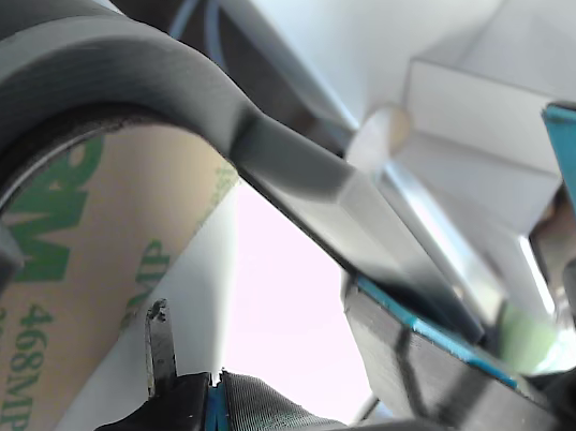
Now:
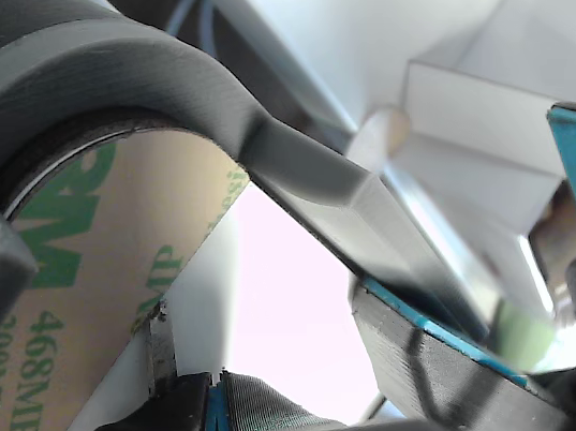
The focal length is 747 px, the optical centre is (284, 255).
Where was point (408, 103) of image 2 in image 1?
[410, 102]
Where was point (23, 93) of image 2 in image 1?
[13, 89]
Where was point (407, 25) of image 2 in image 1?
[409, 23]
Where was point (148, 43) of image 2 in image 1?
[138, 40]
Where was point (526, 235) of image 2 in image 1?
[526, 235]
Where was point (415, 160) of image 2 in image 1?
[417, 158]
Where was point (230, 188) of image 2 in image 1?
[218, 184]
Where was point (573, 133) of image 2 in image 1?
[567, 132]
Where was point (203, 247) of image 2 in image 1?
[193, 242]
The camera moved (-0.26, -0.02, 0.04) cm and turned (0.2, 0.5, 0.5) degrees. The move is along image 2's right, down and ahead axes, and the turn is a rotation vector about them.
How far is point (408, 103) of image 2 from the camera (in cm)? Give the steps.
Match in image 1: (410, 102)
Lens distortion: too large to triangulate
Depth by eye ≈ 31.2 cm
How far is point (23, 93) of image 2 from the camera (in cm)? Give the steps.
Match in image 1: (13, 89)
Lens distortion: too large to triangulate
Depth by eye ≈ 8.3 cm
